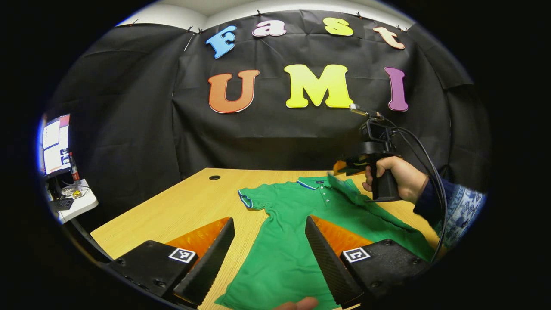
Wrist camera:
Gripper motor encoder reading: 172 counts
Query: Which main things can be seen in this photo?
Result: In view are a green shirt, a wooden table, a black backdrop with colourful letters, gripper jaws, and a hand holding a black device with a cable.
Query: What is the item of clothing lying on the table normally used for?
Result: It is normally worn on the upper body.
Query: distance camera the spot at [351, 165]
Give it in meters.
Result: 0.262
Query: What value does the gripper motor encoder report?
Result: The gripper motor encoder reports 172 counts.
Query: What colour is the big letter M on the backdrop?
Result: The letter M is yellow.
